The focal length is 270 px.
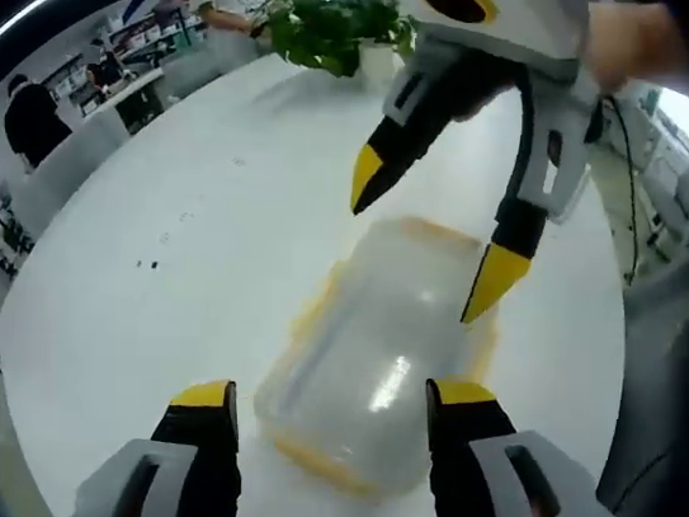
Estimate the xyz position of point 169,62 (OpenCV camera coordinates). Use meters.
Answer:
(-1.373, -1.566, 1.363)

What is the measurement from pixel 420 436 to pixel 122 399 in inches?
11.78

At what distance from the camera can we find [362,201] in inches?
7.03

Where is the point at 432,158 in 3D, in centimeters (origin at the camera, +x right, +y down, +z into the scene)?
(12.9, -14.5, 35.9)

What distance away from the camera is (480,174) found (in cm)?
33.5

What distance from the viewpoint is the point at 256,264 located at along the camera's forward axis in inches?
10.78

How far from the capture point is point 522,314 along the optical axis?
0.720 ft

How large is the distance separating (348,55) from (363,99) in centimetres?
10.6

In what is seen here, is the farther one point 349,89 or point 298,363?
point 349,89

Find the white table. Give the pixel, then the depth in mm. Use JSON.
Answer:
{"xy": [171, 269], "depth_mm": 278}

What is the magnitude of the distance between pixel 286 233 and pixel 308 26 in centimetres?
44.0

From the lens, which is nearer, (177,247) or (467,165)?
(177,247)

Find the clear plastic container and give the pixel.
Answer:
[381, 339]

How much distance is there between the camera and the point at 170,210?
1.122 ft

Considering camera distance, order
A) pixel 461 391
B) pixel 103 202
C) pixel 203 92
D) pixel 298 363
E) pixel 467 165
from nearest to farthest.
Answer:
pixel 461 391 → pixel 298 363 → pixel 467 165 → pixel 103 202 → pixel 203 92

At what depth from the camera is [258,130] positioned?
45.0cm

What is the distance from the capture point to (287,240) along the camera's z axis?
0.948 ft

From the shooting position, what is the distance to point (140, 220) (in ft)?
1.114

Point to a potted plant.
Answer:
(331, 22)

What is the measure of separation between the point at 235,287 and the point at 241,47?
4.121ft
